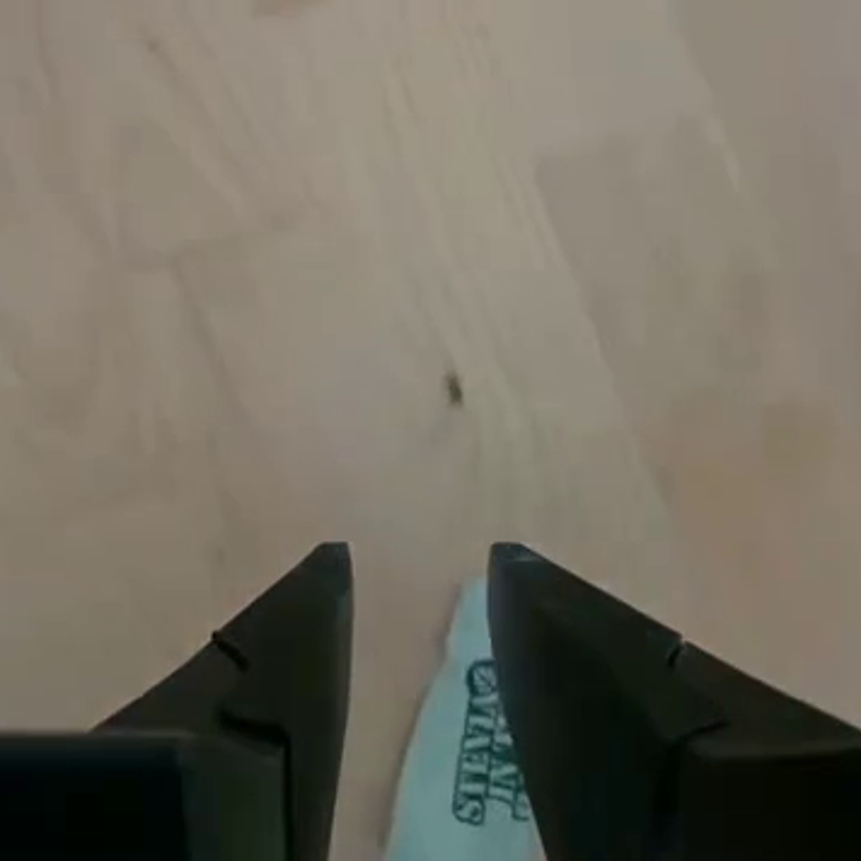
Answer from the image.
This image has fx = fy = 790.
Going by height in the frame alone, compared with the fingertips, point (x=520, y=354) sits higher.
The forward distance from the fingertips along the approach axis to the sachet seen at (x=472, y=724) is 3.1 cm.
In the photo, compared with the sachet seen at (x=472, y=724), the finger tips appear higher.
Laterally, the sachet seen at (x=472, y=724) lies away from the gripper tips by 1.6 cm to the right.
